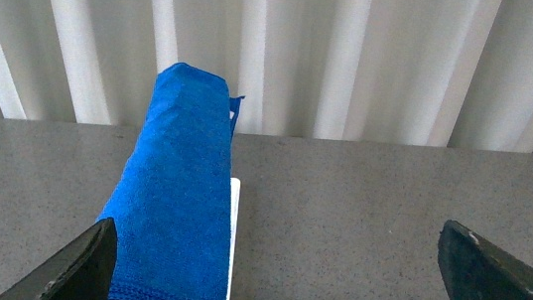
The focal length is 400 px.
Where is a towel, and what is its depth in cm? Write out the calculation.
Location: (169, 203)
Edge pixels: (108, 200), (229, 209)
Size in the image = √((229 - 108)² + (209 - 200)²) = 121 px
Actual size ≈ 9.1 cm
Distance from the camera = focal length × actual size / size in the image = 400 × 9.1 / 121 = 30.1 cm
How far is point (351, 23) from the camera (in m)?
0.588
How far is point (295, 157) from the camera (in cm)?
66.8
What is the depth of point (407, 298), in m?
0.426
